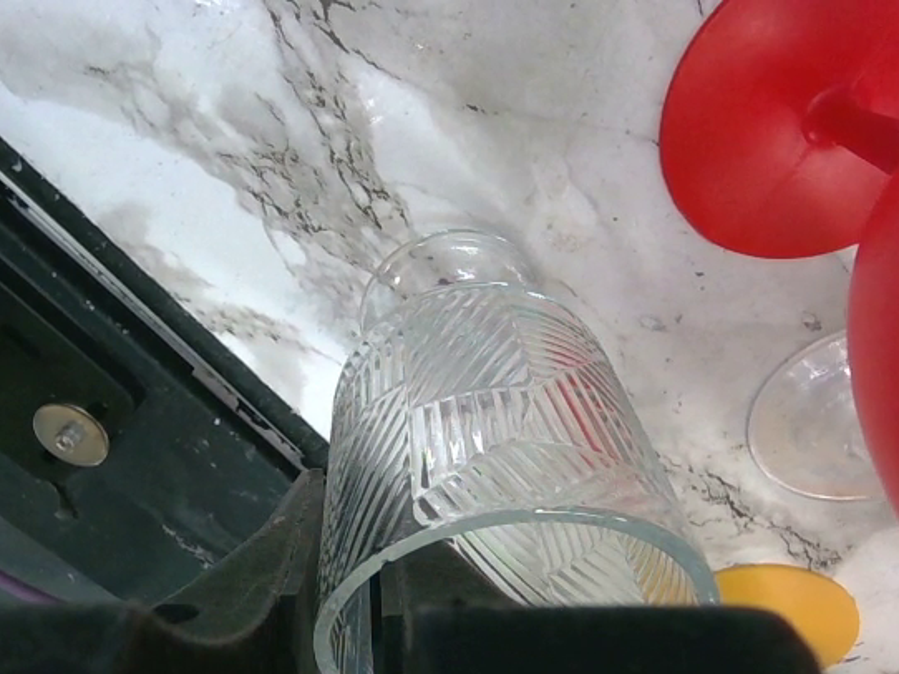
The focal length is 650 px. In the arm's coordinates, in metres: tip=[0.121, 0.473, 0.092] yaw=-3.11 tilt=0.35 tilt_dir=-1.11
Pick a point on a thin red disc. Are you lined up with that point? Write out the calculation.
Thin red disc: at (763, 191)
Where the gripper would land: (403, 344)
Gap right in the picture ≈ 0.096 m
Gap up in the picture ≈ 0.052 m
Picture right, in the arm's axes = (cos(yaw), sin(yaw)) = (cos(-3.11), sin(-3.11)) = (-1.000, -0.032)
Picture up, in the arm's axes = (-sin(yaw), cos(yaw)) = (0.032, -1.000)
Move = gap right × picture right + gap up × picture up = 0.096 × (-1.000, -0.032) + 0.052 × (0.032, -1.000) = (-0.094, -0.055) m
Goal = tip + move = (0.121, 0.473) + (-0.094, -0.055) = (0.027, 0.418) m
Length of the move = √((-0.094)² + (-0.055)²) = 0.109 m
Lined up (within 0.02 m)? 0.109 ≥ 0.02, so no
